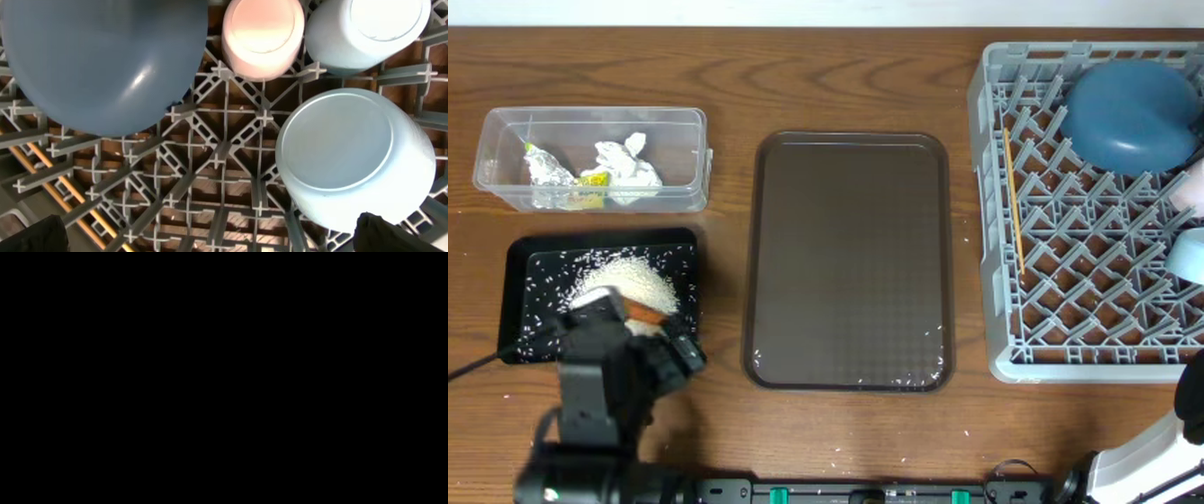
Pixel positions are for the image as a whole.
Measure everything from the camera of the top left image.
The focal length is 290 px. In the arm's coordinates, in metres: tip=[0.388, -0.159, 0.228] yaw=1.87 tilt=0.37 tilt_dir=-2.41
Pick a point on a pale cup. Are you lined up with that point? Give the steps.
Pale cup: pixel (261, 21)
Going straight down, the gripper lands at: (238, 146)
Offset right in the image ≈ 0.019 m
Offset up in the image ≈ 0.104 m
Image right, in the arm's axes = (cos(yaw), sin(yaw)) = (cos(1.87), sin(1.87)) = (-0.295, 0.956)
Image up, in the arm's axes = (-sin(yaw), cos(yaw)) = (-0.956, -0.295)
Move = offset right * image right + offset up * image up = 0.019 * (-0.295, 0.956) + 0.104 * (-0.956, -0.295) = (-0.105, -0.013) m
Target = tip + move = (0.388, -0.159) + (-0.105, -0.013) = (0.283, -0.172) m
Length of the move = sqrt((-0.105)^2 + (-0.013)^2) = 0.106 m
Lined up (within 0.02 m)? 0.106 >= 0.02, so no
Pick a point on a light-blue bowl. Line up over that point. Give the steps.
Light-blue bowl: pixel (355, 156)
Going straight down, the gripper lands at: (238, 146)
Offset right in the image ≈ 0.086 m
Offset up in the image ≈ 0.009 m (measured in the arm's xy plane; from this camera angle, the point appears below the landing spot)
Image right, in the arm's axes = (cos(yaw), sin(yaw)) = (cos(1.87), sin(1.87)) = (-0.295, 0.956)
Image up, in the arm's axes = (-sin(yaw), cos(yaw)) = (-0.956, -0.295)
Move = offset right * image right + offset up * image up = 0.086 * (-0.295, 0.956) + 0.009 * (-0.956, -0.295) = (-0.034, 0.080) m
Target = tip + move = (0.388, -0.159) + (-0.034, 0.080) = (0.354, -0.079) m
Length of the move = sqrt((-0.034)^2 + 0.080^2) = 0.087 m
Lined up to begin with (within 0.02 m)? 0.087 >= 0.02, so no
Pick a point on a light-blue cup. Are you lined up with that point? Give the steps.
Light-blue cup: pixel (369, 17)
Going straight down, the gripper lands at: (238, 146)
Offset right in the image ≈ 0.090 m
Offset up in the image ≈ 0.103 m
Image right, in the arm's axes = (cos(yaw), sin(yaw)) = (cos(1.87), sin(1.87)) = (-0.295, 0.956)
Image up, in the arm's axes = (-sin(yaw), cos(yaw)) = (-0.956, -0.295)
Move = offset right * image right + offset up * image up = 0.090 * (-0.295, 0.956) + 0.103 * (-0.956, -0.295) = (-0.125, 0.056) m
Target = tip + move = (0.388, -0.159) + (-0.125, 0.056) = (0.263, -0.103) m
Length of the move = sqrt((-0.125)^2 + 0.056^2) = 0.137 m
Lined up (within 0.02 m)? 0.137 >= 0.02, so no
